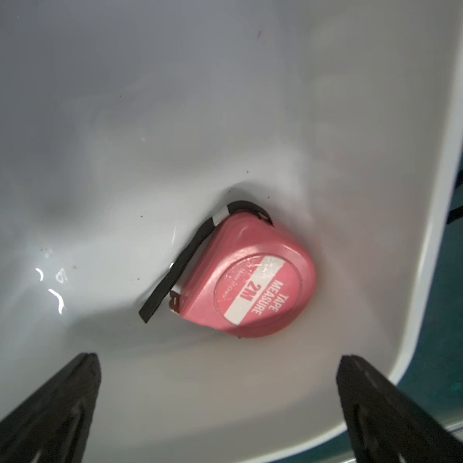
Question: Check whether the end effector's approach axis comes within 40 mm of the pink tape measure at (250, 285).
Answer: Yes

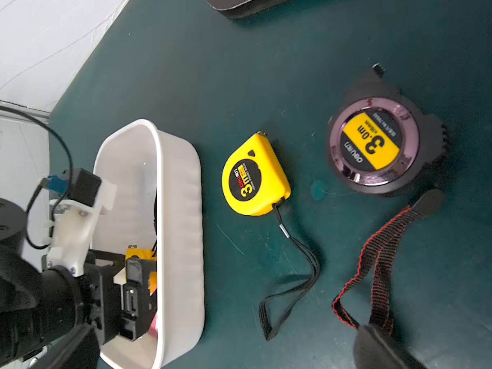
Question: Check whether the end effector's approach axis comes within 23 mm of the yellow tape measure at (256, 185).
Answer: No

